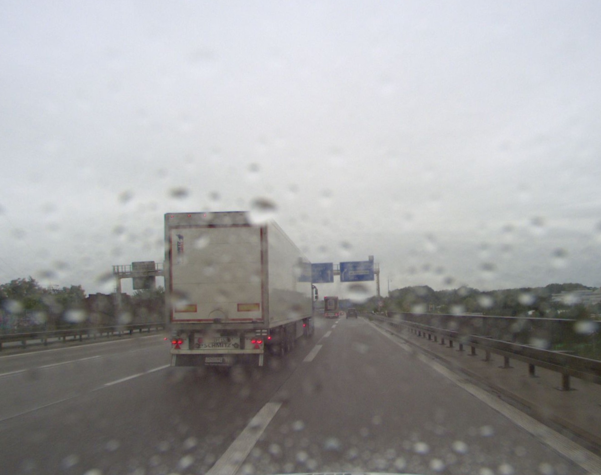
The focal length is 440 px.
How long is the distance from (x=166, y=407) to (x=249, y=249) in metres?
4.06

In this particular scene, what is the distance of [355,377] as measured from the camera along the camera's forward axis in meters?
9.42

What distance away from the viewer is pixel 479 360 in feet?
34.9

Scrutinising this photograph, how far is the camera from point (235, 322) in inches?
390

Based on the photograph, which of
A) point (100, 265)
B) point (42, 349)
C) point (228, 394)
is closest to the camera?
point (228, 394)

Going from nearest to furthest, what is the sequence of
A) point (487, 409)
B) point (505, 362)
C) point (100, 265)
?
point (487, 409)
point (505, 362)
point (100, 265)

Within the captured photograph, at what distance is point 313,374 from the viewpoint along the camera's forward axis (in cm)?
1006

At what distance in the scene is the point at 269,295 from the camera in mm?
10224

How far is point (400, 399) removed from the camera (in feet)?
23.0

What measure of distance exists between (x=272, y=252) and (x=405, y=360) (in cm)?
490

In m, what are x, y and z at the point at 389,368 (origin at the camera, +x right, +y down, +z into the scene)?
(2.24, 3.23, 10.62)

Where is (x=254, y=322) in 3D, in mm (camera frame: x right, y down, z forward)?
(-1016, 1895, 9828)

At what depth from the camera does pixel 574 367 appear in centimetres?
580

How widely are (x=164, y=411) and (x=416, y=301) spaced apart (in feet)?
175

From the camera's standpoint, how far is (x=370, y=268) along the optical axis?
7703cm

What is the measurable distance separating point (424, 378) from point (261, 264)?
4.37 m

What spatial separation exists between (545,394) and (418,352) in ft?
26.3

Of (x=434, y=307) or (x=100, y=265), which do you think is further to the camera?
(x=434, y=307)

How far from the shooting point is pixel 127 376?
31.9 ft

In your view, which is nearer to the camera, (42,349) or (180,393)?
(180,393)

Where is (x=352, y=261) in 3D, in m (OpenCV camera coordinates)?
(9.35, 4.39, 77.50)

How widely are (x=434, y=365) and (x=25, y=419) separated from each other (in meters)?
8.78

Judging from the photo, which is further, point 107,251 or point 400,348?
point 400,348
